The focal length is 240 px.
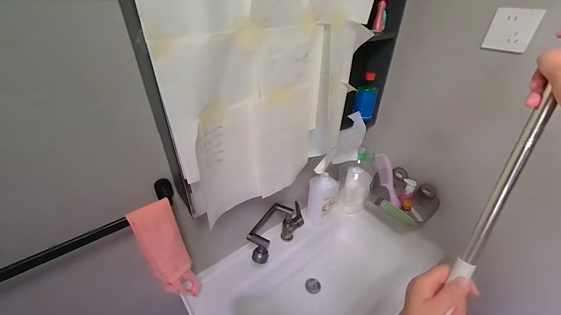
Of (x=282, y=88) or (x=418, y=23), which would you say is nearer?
(x=282, y=88)

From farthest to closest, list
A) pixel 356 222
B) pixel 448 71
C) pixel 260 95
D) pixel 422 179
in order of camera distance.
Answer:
pixel 356 222 > pixel 422 179 > pixel 448 71 > pixel 260 95

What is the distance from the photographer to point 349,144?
34.03 inches

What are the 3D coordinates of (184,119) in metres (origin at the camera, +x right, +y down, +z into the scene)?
(-0.164, -0.065, 0.418)

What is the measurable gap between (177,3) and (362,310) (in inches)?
40.23

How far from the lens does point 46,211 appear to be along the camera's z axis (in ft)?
1.087

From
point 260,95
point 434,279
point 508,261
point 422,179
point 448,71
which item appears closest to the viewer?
point 434,279

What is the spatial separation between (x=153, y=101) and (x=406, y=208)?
33.26 inches

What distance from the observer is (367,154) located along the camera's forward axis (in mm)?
939

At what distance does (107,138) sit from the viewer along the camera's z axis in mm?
539

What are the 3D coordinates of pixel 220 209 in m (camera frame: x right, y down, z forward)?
(-0.137, 0.118, 0.558)

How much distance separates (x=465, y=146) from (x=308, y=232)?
612 millimetres

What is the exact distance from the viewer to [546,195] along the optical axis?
1071 mm

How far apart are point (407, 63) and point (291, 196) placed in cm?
60.8

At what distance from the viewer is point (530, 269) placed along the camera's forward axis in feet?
3.518

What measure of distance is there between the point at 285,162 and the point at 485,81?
0.569 m

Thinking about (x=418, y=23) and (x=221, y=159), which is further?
(x=418, y=23)

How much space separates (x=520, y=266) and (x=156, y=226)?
1.500 m

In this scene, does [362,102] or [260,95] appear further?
[362,102]

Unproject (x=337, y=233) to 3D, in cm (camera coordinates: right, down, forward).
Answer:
(23.6, 31.5, 101.4)

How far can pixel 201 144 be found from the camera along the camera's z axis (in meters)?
0.447

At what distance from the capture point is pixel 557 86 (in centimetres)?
28.3

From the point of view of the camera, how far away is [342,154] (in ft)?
2.791
